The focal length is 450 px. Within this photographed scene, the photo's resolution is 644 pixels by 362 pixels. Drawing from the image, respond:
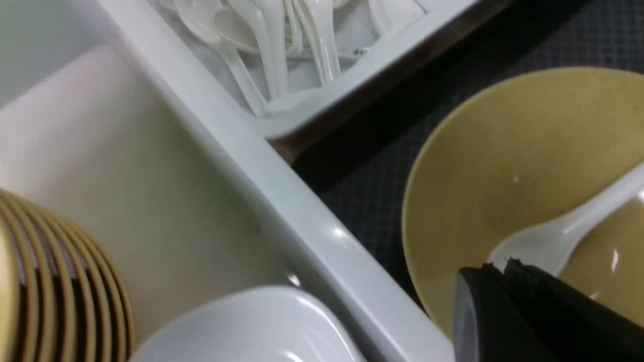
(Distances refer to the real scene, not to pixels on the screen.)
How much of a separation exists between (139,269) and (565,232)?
324 millimetres

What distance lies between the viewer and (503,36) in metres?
0.415

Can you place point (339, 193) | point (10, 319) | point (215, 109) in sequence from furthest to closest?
point (339, 193) > point (215, 109) > point (10, 319)

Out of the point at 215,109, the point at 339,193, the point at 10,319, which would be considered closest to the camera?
the point at 10,319

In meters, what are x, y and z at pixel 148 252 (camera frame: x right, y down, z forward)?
(-0.144, 0.054, 0.374)

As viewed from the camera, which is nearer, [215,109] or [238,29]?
[215,109]

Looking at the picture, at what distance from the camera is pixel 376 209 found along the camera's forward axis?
36.5 cm

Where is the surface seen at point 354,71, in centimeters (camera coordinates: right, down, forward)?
(2.1, -7.9, 31.0)

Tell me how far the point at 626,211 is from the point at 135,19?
0.362 m

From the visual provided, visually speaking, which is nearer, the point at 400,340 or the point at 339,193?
the point at 400,340

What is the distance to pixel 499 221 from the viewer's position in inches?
13.32

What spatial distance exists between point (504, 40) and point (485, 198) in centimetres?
16.8

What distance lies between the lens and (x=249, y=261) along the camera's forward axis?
14.16 inches

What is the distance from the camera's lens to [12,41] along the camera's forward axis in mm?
409

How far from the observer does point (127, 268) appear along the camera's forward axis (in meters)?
0.370

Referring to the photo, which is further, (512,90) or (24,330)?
(512,90)

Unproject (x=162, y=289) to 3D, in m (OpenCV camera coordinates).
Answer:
(-0.128, 0.081, 0.359)

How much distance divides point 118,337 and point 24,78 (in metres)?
0.319

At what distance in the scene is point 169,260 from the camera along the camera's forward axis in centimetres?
36.8

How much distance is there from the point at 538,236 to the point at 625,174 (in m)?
0.075

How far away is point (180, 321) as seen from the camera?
0.253 metres

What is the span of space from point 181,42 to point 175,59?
0.046 ft

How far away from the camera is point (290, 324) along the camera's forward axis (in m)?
0.250
